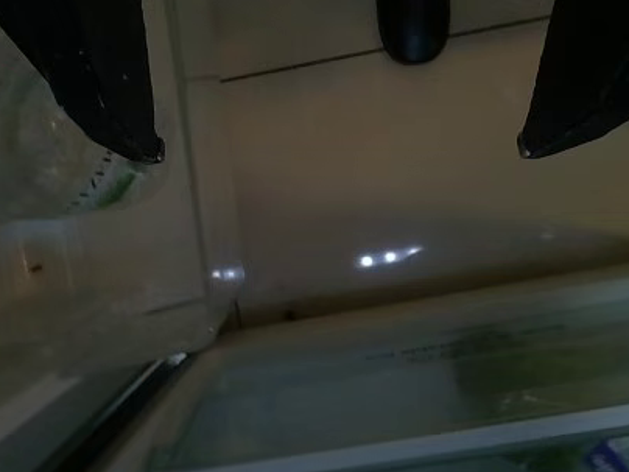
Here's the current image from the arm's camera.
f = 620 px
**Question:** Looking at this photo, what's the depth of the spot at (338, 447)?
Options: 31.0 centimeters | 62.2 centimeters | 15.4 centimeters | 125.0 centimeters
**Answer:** 31.0 centimeters

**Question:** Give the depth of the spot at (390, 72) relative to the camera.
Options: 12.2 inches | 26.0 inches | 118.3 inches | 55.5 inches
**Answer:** 26.0 inches

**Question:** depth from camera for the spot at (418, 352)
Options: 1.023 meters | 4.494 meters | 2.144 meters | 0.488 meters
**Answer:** 0.488 meters

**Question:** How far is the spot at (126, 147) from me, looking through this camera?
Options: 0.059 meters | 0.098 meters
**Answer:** 0.098 meters

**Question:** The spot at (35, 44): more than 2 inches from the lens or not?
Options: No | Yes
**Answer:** Yes

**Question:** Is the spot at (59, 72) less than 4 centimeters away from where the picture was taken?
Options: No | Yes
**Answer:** No

